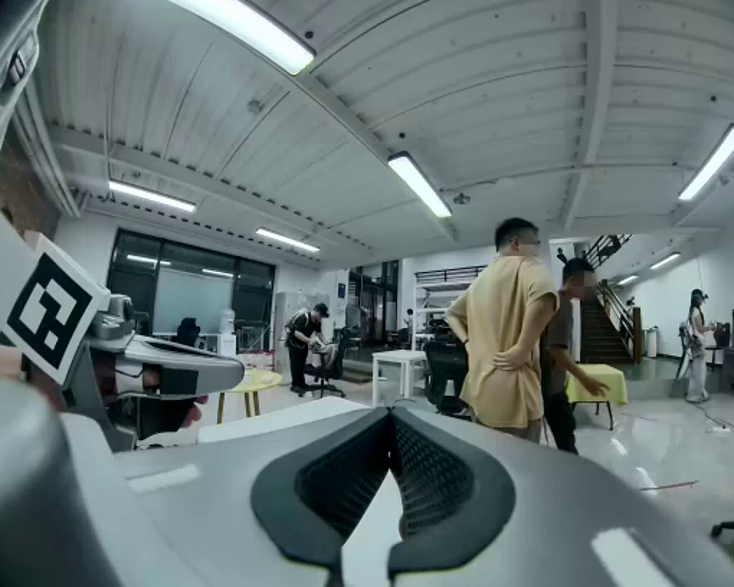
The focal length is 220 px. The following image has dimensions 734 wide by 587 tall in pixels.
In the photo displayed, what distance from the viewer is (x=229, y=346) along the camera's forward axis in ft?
12.71

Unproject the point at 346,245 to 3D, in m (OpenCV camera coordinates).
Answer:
(-0.427, -0.971, 4.357)

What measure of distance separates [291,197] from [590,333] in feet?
22.06

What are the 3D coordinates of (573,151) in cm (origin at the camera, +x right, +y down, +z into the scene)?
(201.6, -149.0, 140.0)

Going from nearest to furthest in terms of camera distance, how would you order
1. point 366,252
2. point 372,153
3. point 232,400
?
point 372,153, point 232,400, point 366,252

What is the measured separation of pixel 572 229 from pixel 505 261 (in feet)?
10.76

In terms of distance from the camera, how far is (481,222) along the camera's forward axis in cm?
322.8

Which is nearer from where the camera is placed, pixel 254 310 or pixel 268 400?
pixel 268 400

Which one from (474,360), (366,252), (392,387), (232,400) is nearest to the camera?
(474,360)

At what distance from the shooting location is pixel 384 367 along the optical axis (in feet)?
16.00

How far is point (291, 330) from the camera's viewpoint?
3.29m

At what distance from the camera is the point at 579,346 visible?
3359mm

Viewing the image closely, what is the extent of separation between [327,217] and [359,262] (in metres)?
1.69

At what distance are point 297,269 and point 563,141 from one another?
18.101 ft

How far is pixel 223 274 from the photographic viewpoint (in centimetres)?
445.3

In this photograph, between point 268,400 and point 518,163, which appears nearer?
point 518,163

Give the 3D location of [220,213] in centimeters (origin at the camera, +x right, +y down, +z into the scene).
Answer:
(-254.5, -138.5, 337.5)

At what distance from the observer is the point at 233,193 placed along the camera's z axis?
8.608ft

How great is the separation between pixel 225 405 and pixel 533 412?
128.43 inches

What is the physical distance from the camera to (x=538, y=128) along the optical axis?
4.377 feet

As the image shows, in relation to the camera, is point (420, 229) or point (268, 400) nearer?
point (268, 400)

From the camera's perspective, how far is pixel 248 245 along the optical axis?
4.65 meters

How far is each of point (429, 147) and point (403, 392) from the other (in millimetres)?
3370
